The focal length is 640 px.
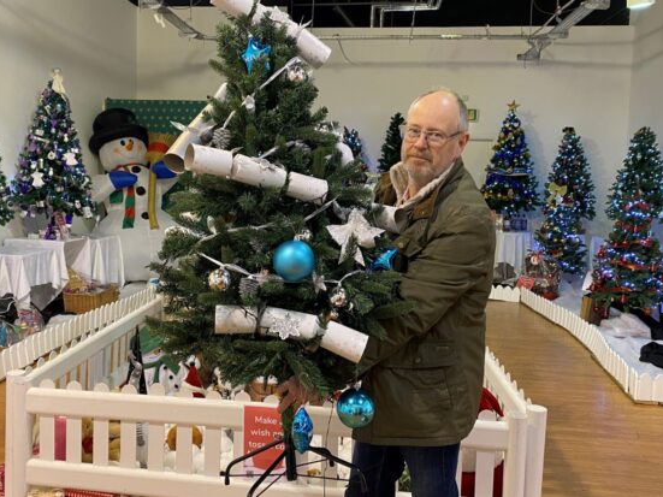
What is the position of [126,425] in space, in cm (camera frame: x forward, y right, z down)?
(208, -68, 59)

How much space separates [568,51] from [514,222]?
2.66 meters

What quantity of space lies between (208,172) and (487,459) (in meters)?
1.27

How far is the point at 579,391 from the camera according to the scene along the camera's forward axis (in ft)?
14.5

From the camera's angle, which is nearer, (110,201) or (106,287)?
(106,287)

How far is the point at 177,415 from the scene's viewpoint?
203cm

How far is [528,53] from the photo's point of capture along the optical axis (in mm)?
9366

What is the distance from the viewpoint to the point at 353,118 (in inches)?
381

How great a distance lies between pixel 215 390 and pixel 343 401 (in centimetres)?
107

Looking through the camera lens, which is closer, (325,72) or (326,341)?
(326,341)

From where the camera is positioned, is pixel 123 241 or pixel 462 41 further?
pixel 462 41

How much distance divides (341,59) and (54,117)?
4804 mm

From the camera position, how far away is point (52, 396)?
2083mm

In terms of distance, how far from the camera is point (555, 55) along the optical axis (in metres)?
9.50

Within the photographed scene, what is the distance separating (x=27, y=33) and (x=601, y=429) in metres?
6.21

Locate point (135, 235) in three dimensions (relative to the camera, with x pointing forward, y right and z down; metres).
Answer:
(7.92, -2.47, -0.17)

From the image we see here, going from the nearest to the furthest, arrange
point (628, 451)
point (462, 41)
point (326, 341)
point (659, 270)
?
point (326, 341), point (628, 451), point (659, 270), point (462, 41)

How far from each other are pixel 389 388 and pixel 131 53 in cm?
901

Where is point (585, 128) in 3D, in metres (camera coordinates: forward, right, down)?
(9.59, 3.73, -1.77)

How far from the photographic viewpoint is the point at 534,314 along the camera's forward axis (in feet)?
23.6

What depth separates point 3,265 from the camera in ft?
16.0

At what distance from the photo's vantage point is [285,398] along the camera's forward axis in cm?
152

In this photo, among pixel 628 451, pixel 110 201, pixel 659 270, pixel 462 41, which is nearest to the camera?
pixel 628 451
